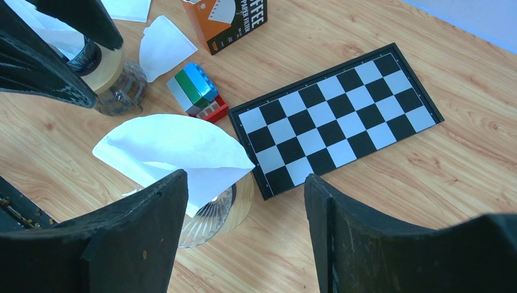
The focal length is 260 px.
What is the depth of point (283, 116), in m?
0.430
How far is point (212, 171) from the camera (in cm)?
20.1
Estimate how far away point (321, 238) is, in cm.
10.6
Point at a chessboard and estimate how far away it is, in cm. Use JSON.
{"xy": [322, 122], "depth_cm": 42.5}
